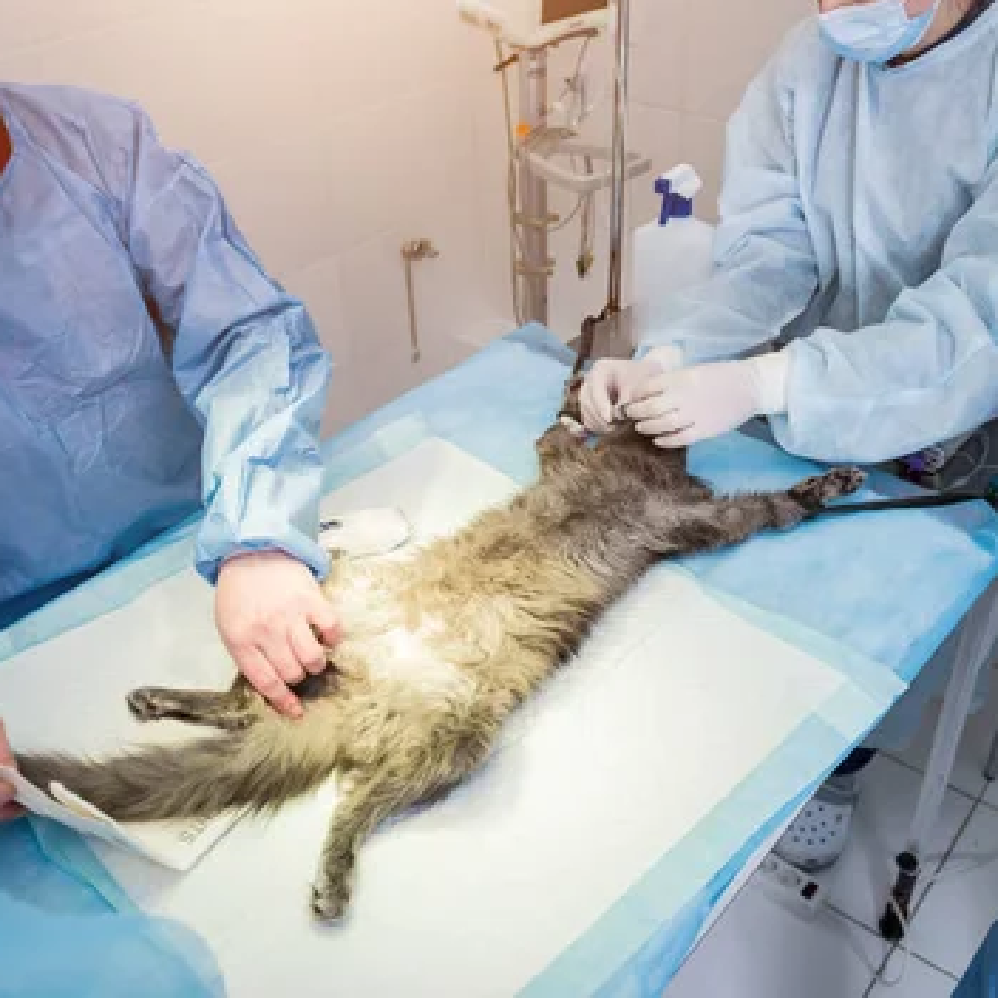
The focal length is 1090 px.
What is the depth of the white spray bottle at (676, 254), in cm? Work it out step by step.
Edge pixels: (666, 169), (656, 328)
Actual span ~ 31.2 cm
Apparent span = sqrt((666 - 656)**2 + (328 - 169)**2) = 159 px
Depth = focal length * actual span / apparent span = 1090 * 31.2 / 159 = 213.9 cm
